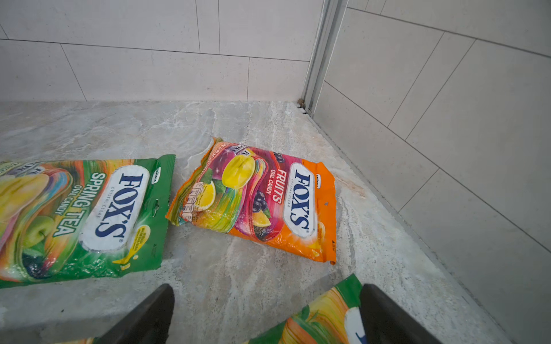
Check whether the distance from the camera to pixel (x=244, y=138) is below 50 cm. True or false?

true

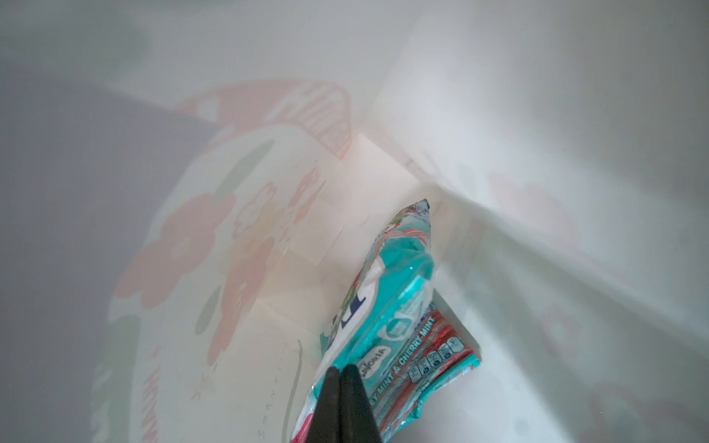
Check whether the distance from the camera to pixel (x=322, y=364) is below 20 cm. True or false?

true

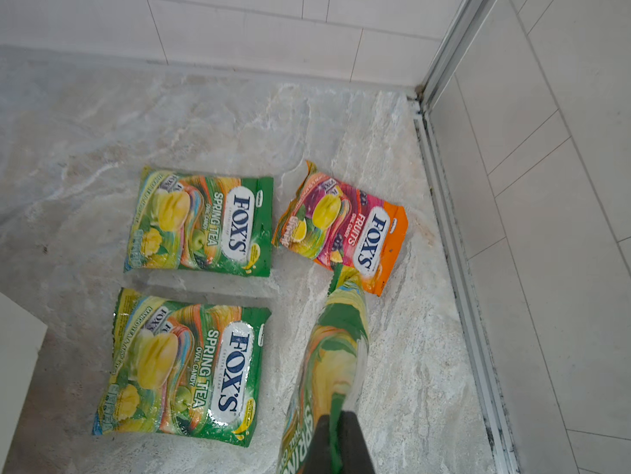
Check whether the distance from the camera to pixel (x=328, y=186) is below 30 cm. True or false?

false

